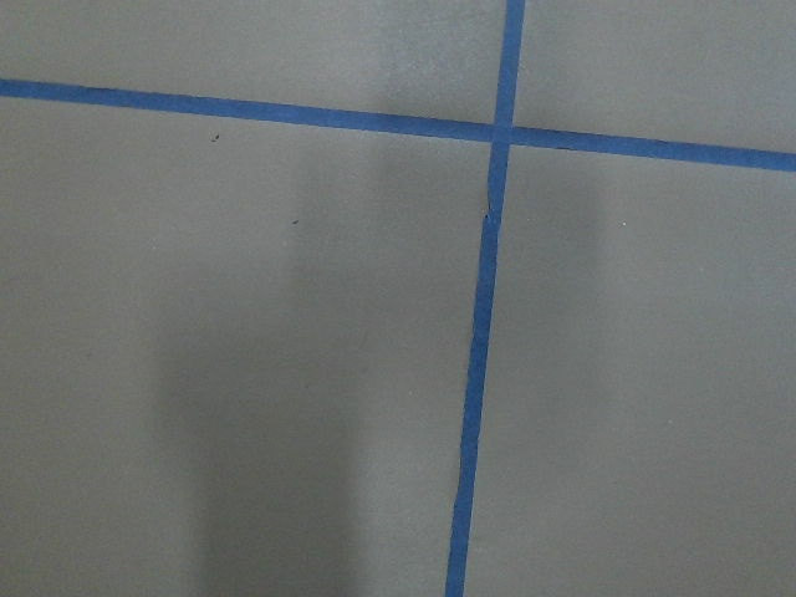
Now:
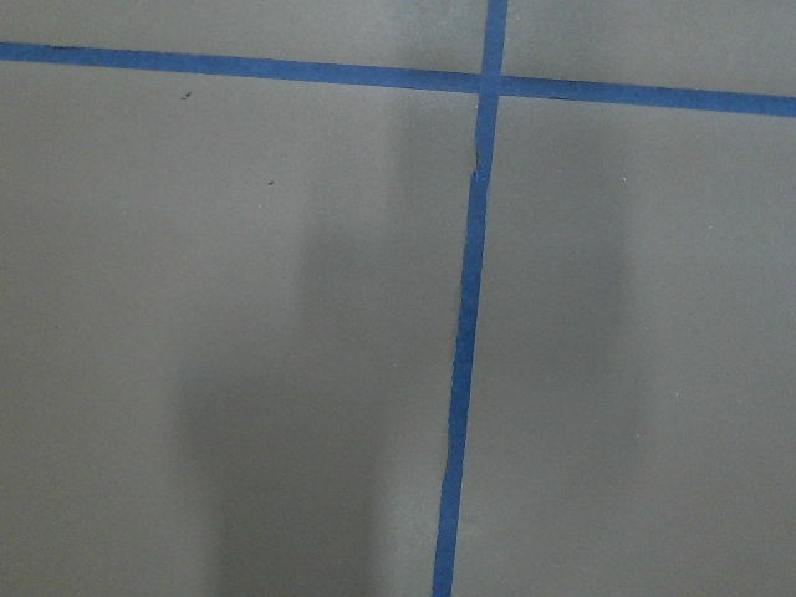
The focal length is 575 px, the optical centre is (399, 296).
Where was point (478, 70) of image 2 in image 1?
[490, 120]
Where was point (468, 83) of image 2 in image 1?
[481, 133]
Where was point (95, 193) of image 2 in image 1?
[126, 228]
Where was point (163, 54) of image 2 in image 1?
[194, 98]
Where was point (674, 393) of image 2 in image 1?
[668, 421]
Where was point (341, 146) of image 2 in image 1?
[362, 188]
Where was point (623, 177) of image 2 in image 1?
[623, 222]
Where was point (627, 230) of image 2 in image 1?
[626, 271]
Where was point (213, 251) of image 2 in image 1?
[239, 285]
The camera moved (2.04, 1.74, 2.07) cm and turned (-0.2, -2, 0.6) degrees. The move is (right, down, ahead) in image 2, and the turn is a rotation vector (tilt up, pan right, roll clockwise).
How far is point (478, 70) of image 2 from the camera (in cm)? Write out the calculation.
Match in image 1: (490, 120)
Lens distortion: small
Without the rotation = (490, 120) rotated by (0.2, 2, -0.6) degrees = (509, 116)
Disparity in y = 116 - 70 = 46 px
Pixels from centre = 116 - 296 = -180 px
Depth = (focal length * move down - pixels from centre * move ahead) / disparity = (575 * 1.74 - (-180) * 2.07) / 46 = (1000.5 - (-372.6)) / 46 = 1373.1 / 46 = 29.8 cm
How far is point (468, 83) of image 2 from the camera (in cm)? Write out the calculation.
Match in image 1: (481, 133)
Lens distortion: small
Without the rotation = (481, 133) rotated by (0.2, 2, -0.6) degrees = (500, 129)
Disparity in y = 129 - 83 = 46 px
Pixels from centre = 129 - 296 = -167 px
Depth = (focal length * move down - pixels from centre * move ahead) / disparity = (575 * 1.74 - (-167) * 2.07) / 46 = (1000.5 - (-345.69)) / 46 = 1346.19 / 46 = 29.3 cm
